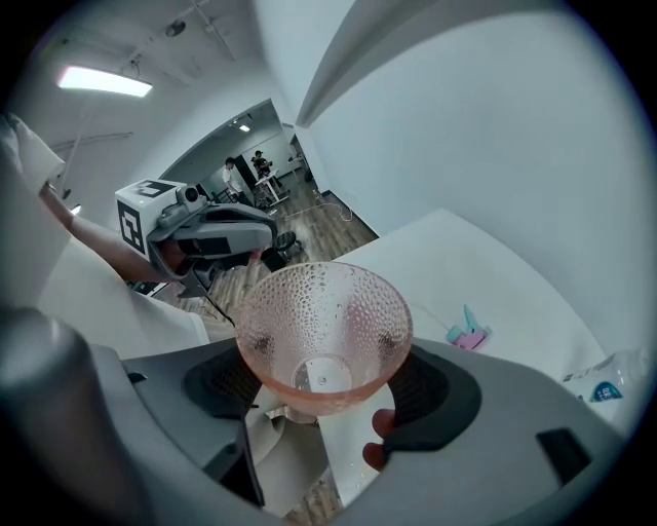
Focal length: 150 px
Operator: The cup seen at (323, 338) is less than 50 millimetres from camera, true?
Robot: no
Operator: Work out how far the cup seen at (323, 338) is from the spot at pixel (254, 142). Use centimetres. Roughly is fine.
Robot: 586 centimetres
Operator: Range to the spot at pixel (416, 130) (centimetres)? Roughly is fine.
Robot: 46 centimetres
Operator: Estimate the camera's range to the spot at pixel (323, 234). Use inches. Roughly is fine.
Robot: 83 inches
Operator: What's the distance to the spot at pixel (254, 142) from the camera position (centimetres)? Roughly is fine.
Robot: 398 centimetres
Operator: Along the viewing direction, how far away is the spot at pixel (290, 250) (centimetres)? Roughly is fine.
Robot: 218 centimetres
